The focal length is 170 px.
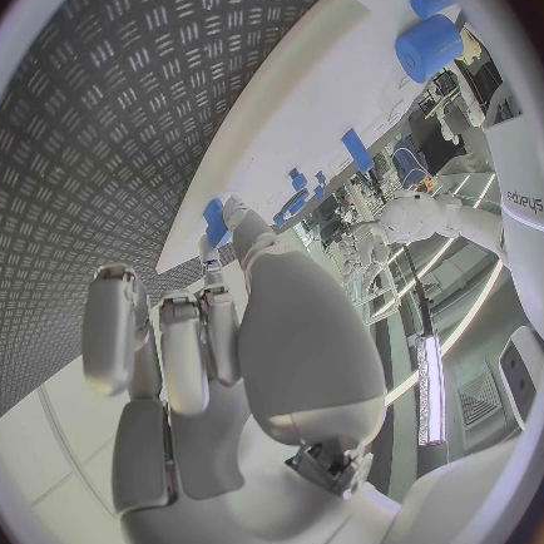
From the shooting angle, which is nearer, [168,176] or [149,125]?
[149,125]

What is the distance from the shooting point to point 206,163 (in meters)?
0.086

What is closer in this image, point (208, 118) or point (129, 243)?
point (208, 118)

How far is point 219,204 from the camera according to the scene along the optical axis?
0.116 m

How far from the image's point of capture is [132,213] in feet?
0.248

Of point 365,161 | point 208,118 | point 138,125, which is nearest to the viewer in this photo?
point 138,125

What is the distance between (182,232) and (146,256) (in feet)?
0.120

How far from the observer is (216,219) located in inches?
4.53

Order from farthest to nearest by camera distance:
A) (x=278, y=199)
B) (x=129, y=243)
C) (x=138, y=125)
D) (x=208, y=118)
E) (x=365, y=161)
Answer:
(x=278, y=199), (x=365, y=161), (x=129, y=243), (x=208, y=118), (x=138, y=125)

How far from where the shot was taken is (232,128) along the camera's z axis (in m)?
0.073

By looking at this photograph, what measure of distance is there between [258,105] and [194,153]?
40mm

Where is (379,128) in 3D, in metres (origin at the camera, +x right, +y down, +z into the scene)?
(0.187, -0.194, 0.220)

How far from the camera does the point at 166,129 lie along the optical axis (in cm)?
5.5

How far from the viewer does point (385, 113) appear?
0.181 m

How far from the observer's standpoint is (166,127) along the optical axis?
54mm

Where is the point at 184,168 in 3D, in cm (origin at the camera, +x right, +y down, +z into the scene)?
(-4.9, -4.8, 8.2)

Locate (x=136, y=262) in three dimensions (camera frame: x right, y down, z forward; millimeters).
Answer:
(-113, -6, 113)

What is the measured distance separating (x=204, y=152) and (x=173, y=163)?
1.9cm

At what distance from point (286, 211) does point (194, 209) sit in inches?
8.27

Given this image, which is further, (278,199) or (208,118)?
(278,199)

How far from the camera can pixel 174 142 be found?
0.208ft
